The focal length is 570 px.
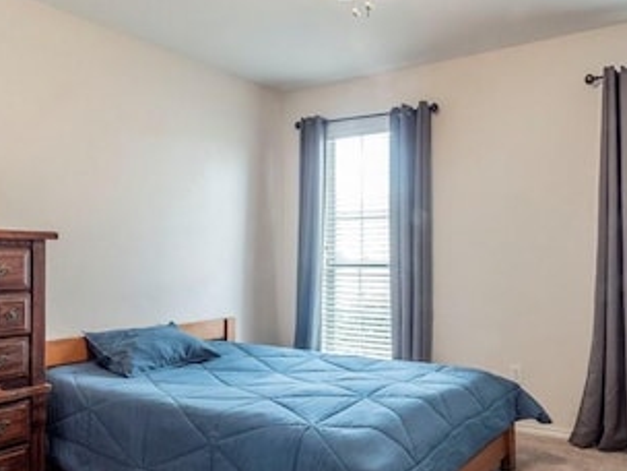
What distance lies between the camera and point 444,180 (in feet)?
13.2

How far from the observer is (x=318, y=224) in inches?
179

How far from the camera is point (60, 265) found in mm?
3310

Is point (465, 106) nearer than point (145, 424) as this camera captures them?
No

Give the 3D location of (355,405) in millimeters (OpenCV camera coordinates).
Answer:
(172, 683, 2240)

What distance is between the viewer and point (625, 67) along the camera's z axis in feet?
11.0

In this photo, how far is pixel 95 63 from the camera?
3.54 m

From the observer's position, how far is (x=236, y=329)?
4455mm

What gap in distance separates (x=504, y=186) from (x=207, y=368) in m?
2.26

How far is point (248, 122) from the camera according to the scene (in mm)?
4609

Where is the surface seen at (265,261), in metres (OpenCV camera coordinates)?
(-0.40, 0.22, 4.77)

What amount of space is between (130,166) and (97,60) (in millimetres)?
650

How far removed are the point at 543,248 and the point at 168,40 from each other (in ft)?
9.16

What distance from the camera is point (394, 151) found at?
418 cm

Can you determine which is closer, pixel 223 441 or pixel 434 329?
pixel 223 441

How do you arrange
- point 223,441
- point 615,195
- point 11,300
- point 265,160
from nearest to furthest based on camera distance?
point 223,441, point 11,300, point 615,195, point 265,160

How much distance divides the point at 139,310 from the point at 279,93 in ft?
7.29

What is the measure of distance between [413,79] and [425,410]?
8.97ft

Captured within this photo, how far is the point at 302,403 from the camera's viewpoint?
227 cm

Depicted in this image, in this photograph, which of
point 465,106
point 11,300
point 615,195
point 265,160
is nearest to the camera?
point 11,300

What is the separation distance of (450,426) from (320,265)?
2376 millimetres

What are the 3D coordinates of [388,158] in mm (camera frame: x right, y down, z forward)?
(577, -577, 4308)

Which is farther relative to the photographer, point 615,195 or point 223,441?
point 615,195
